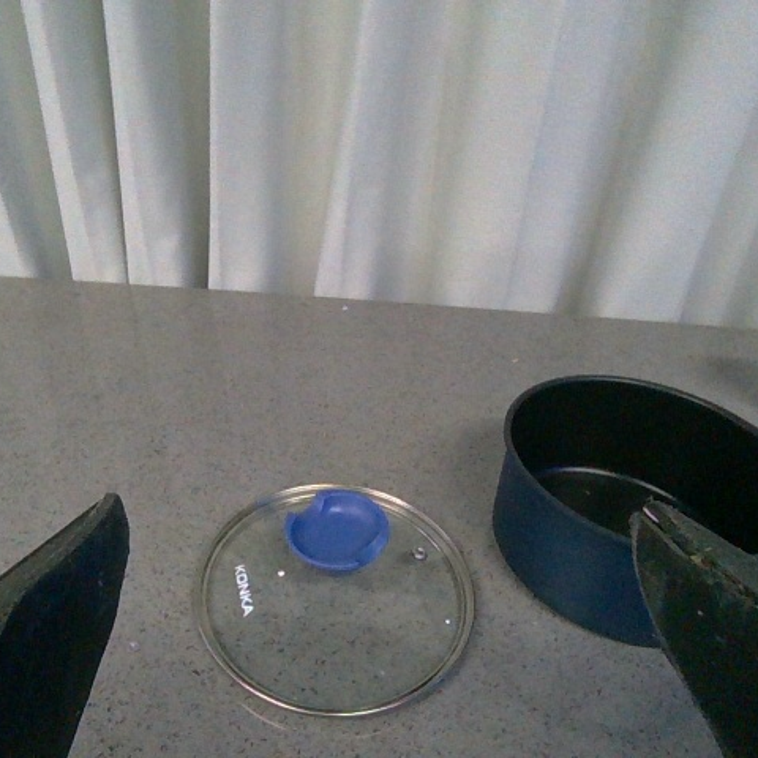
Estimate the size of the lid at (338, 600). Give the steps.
Actual span ≈ 16.5 cm
Edges: (196, 600), (472, 600)
Span in the image = 472 - 196 = 276 px
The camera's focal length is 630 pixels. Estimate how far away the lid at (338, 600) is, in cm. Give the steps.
Depth = focal length × actual span / span in the image = 630 × 16.5 / 276 = 37.7 cm
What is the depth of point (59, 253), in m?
0.784
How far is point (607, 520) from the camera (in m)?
0.439
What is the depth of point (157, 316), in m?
0.715
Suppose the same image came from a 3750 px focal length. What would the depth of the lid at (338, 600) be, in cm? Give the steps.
Depth = focal length × actual span / span in the image = 3750 × 16.5 / 276 = 224.2 cm
